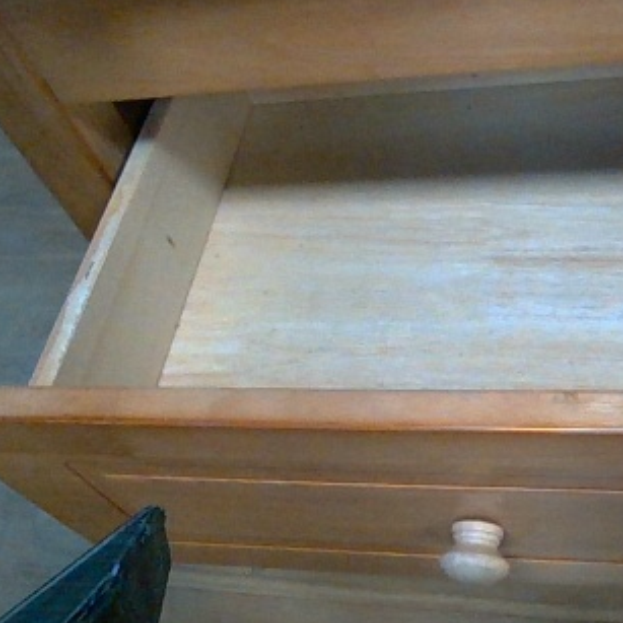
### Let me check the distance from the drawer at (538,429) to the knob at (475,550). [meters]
0.073 meters

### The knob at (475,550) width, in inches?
0.7 inches

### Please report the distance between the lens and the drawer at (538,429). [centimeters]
23.0 centimeters

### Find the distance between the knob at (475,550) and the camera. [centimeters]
28.3 centimeters

